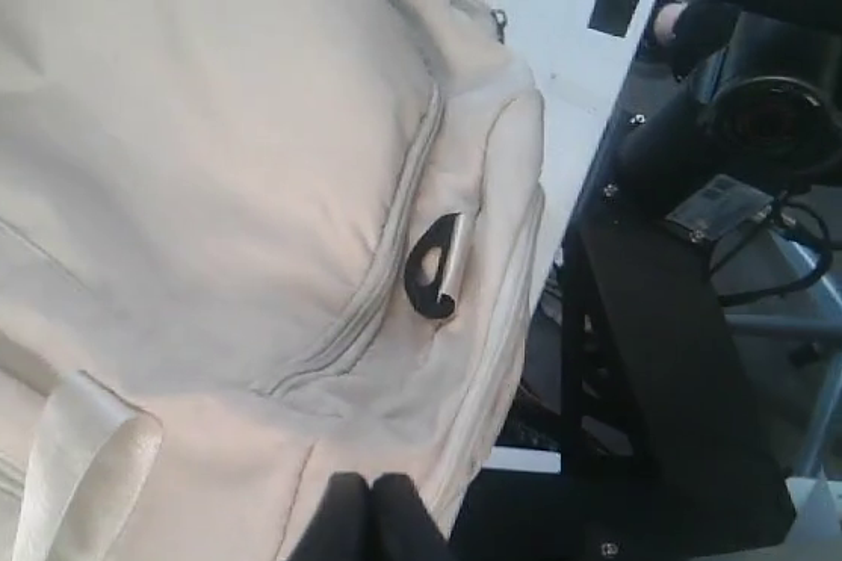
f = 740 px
The in-plane displacement between the gripper axis and the bag located at 256,212 amounts to 4.9 centimeters left and 0.3 centimeters up.
The grey zipper teeth located at 389,256 is positioned to the gripper's right.
Measured along the approach axis, the fingertips are short of the grey zipper teeth located at 389,256 by 21.7 centimeters.
Judging by eye, the bag located at 256,212 is 33.9 centimeters from the camera.
